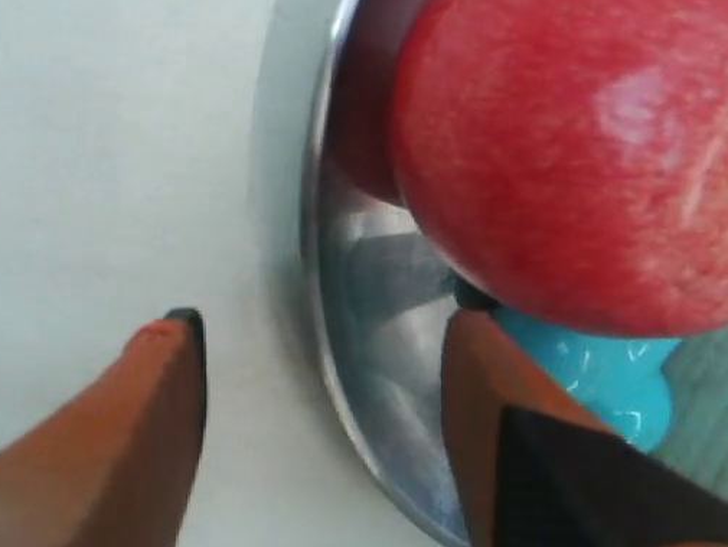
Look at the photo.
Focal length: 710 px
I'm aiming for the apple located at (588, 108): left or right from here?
right

